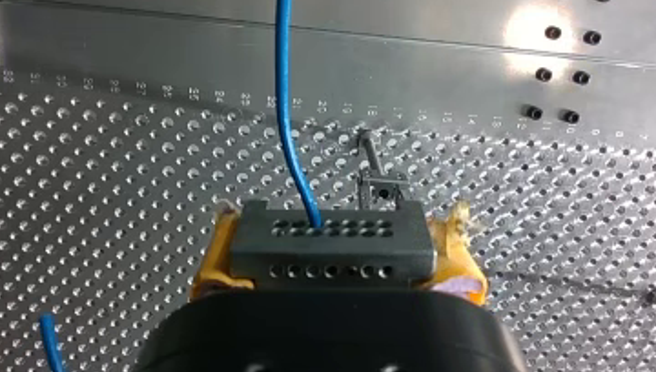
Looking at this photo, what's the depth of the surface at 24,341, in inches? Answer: 20 in
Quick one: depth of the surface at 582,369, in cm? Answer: 52 cm
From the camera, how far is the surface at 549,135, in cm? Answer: 44 cm
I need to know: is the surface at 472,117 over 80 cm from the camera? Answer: No
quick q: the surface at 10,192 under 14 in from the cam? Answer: No
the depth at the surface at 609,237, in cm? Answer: 47 cm
